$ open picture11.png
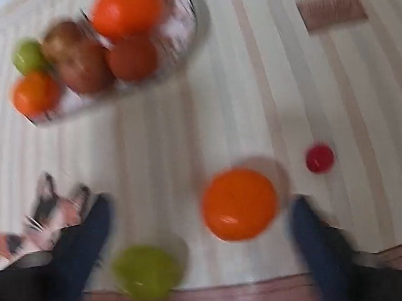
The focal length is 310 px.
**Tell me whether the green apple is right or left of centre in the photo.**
Left

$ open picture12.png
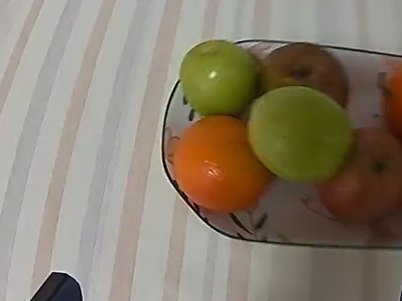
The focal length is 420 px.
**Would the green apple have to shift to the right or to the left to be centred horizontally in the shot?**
Left

